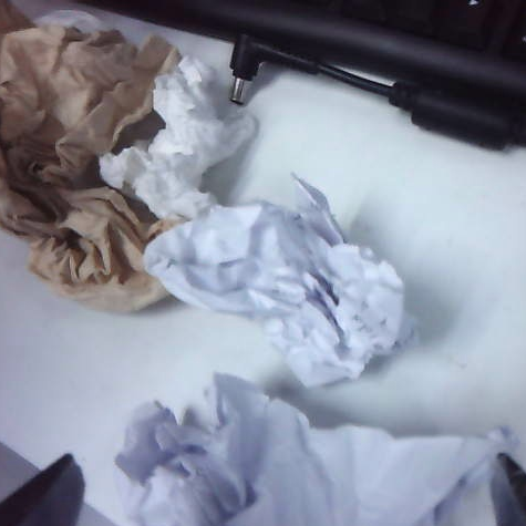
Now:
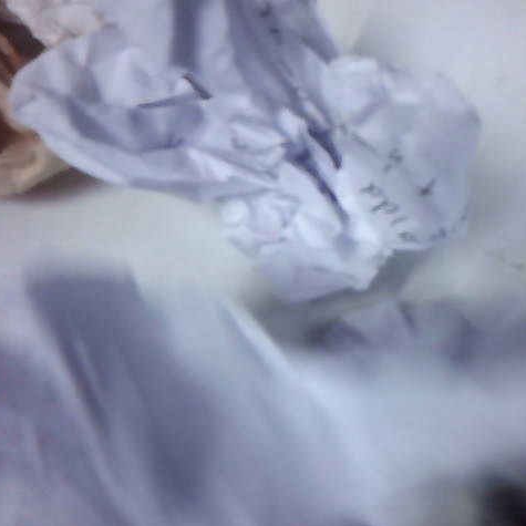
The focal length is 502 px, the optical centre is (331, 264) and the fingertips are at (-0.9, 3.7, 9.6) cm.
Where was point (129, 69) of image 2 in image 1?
[214, 240]
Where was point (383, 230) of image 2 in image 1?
[365, 342]
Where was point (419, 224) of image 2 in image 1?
[383, 339]
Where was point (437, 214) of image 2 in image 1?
[391, 334]
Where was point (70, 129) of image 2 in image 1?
[185, 282]
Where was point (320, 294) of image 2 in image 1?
[328, 380]
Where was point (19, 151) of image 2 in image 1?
[137, 284]
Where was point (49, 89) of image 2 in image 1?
[167, 253]
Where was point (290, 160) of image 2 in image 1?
[309, 299]
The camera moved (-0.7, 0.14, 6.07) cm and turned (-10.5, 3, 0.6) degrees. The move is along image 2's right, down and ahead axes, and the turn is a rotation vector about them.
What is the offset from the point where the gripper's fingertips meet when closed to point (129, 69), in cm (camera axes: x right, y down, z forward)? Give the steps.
Match in image 1: (214, 240)
Lens distortion: small
With the camera's turn undone = (214, 240) rotated by (10.5, -3, -0.6) degrees = (182, 146)
Disparity in y = 146 - 69 = 77 px
Pixels from centre = 146 - 264 = -118 px
Depth = (focal length * move down - pixels from centre * move ahead) / disparity = (502 * 0.14 - (-118) * 6.07) / 77 = (70.28 - (-716.26)) / 77 = 786.54 / 77 = 10.2 cm
Right of the camera = (x - centre x) * depth / focal length = (129 - 331) * 10.2 / 502 = -4.1 cm
Down from the camera = (y - centre y) * depth / focal length = (69 - 264) * 10.2 / 502 = -4.0 cm
From the fingertips = (right, down, depth) - fingertips = (-4.1, -4.0, 10.2) - (-0.9, 3.7, 9.6) = (-3.2, -7.7, 0.6) cm
Between the fingers? no
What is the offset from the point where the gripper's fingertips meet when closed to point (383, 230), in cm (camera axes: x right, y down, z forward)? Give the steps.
Match in image 1: (365, 342)
Lens distortion: small
With the camera's turn undone = (365, 342) rotated by (10.5, -3, -0.6) degrees = (339, 249)
Disparity in x = 339 - 383 = -44 px
Pixels from centre = 339 - 331 = 8 px
Depth = (focal length * move right - pixels from centre * move ahead) / disparity = (502 * (-0.7) - 8 * 6.07) / (-44) = (-351.4 - 48.56) / (-44) = -399.96 / (-44) = 9.1 cm
Right of the camera = (x - centre x) * depth / focal length = (383 - 331) * 9.1 / 502 = 0.9 cm
Down from the camera = (y - centre y) * depth / focal length = (230 - 264) * 9.1 / 502 = -0.6 cm
From the fingertips = (right, down, depth) - fingertips = (0.9, -0.6, 9.1) - (-0.9, 3.7, 9.6) = (1.8, -4.3, -0.5) cm
Between the fingers? no
